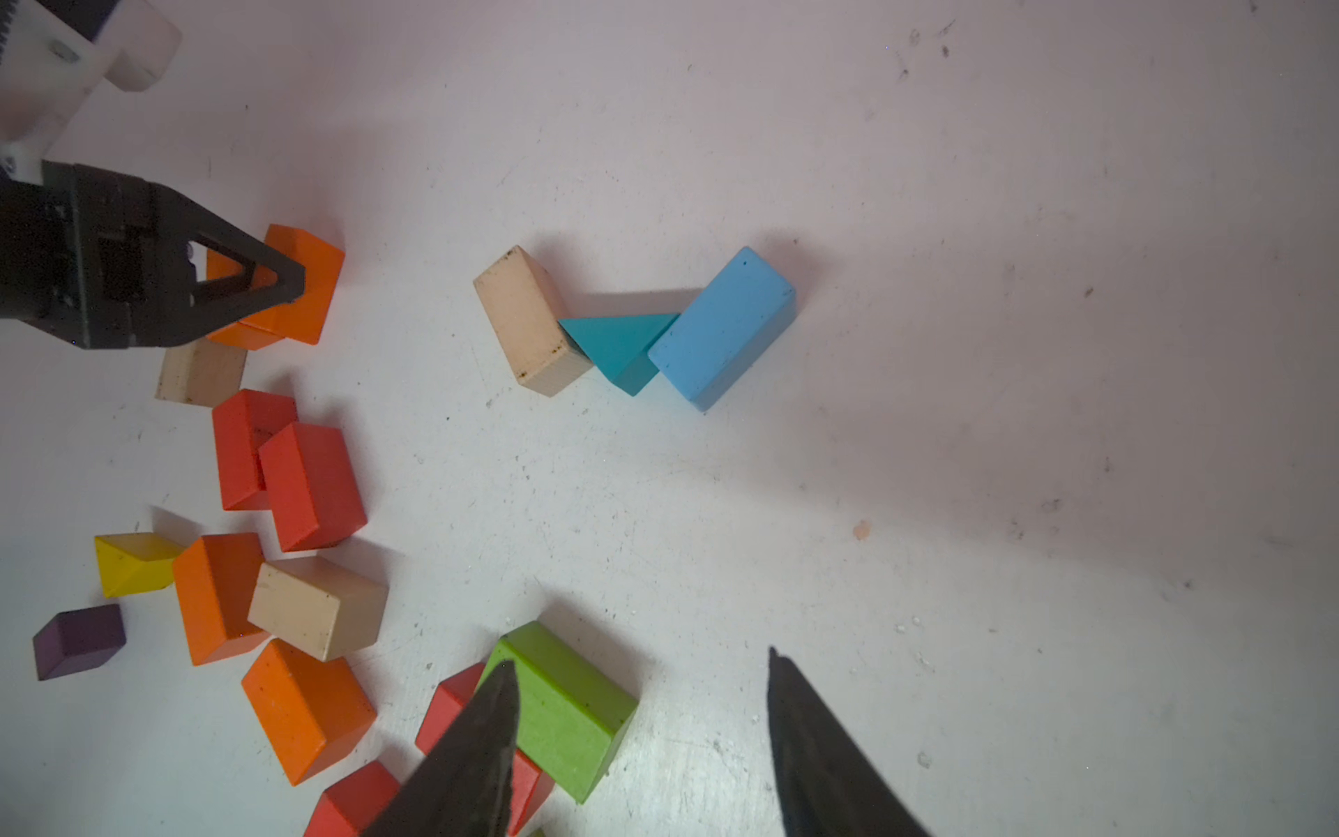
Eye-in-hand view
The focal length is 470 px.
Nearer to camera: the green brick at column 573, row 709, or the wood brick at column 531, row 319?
green brick

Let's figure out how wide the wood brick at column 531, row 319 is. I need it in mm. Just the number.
33

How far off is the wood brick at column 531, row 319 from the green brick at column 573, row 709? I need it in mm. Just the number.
155

